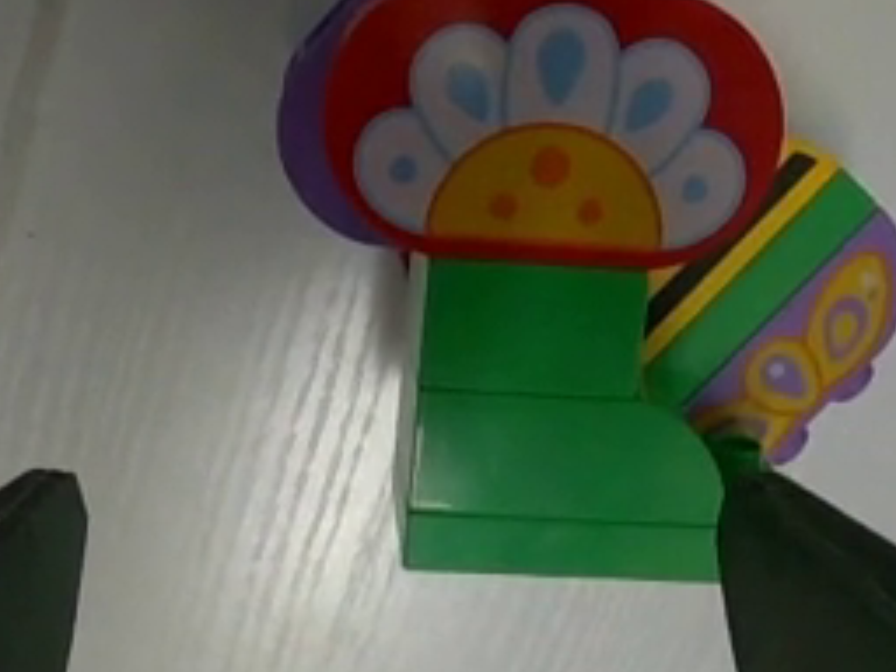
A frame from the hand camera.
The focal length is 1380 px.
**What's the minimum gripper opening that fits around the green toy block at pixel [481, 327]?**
0.018 meters.

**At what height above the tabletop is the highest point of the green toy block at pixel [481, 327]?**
0.059 meters.

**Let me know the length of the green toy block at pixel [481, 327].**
0.031 meters.

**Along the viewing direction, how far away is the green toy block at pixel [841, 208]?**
0.226 meters.

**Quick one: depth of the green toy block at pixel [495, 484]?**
0.200 meters.

